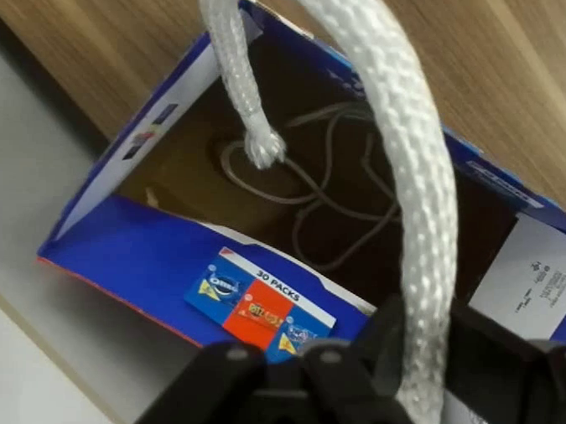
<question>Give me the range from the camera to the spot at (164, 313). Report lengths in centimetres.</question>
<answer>32.6 centimetres</answer>
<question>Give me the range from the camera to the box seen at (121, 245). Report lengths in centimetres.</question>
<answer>34.6 centimetres</answer>
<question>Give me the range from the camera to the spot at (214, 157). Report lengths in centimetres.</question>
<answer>52.9 centimetres</answer>
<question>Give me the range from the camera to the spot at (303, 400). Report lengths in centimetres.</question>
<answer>10.9 centimetres</answer>
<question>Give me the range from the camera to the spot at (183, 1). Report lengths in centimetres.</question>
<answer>50.5 centimetres</answer>
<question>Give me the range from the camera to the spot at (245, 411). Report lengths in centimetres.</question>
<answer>10.8 centimetres</answer>
